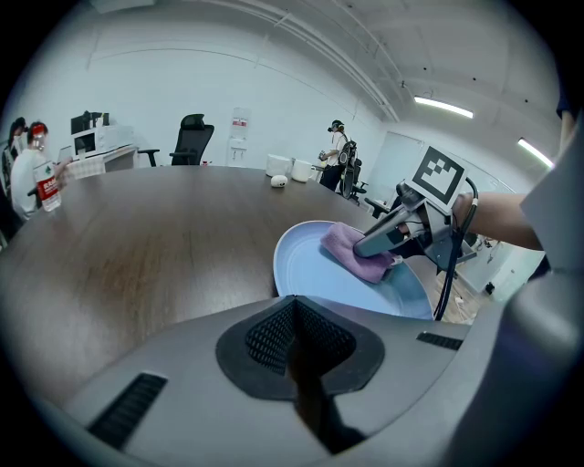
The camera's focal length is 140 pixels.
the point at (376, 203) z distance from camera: 89 centimetres.
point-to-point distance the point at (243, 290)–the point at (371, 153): 535 centimetres.
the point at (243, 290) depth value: 14 centimetres.
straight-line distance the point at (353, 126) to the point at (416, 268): 428 centimetres.
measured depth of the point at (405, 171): 339 centimetres.
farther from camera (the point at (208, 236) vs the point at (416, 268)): The point at (416, 268).
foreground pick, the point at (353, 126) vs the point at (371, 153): The point at (353, 126).
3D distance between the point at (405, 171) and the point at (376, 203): 419 centimetres.
